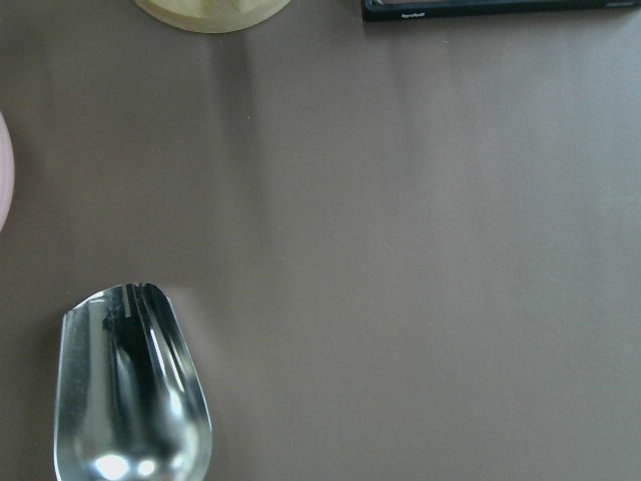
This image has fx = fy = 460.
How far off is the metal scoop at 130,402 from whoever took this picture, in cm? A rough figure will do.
29 cm.
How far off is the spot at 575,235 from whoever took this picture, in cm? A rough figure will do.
33 cm.
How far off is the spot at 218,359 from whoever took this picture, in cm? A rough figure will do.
32 cm.
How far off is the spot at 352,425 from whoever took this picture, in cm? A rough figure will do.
33 cm.
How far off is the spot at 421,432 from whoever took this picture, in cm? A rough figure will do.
33 cm.
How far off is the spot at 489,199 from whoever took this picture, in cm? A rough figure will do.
33 cm.
